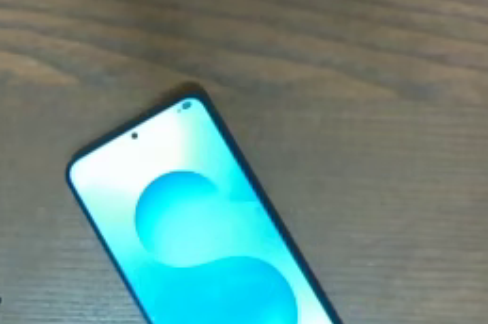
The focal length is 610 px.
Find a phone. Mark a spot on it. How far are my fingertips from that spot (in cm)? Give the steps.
Where the fingertips would meet: at (259, 311), depth ~ 9.5 cm
Phone: at (245, 323), depth ~ 28.3 cm
Forward = object depth - fingertip depth = 28.3 - 9.5 = 18.8 cm
Right of the fingertips ~ -0.8 cm
Down from the fingertips ~ 7.2 cm
Straight-line distance = sqrt(forward**2 + right**2 + down**2) = sqrt(18.8**2 + (-0.8)**2 + 7.2**2) = 20.1 cm
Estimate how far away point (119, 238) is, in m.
0.283
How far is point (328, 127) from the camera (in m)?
0.310
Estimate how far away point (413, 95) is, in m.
0.317
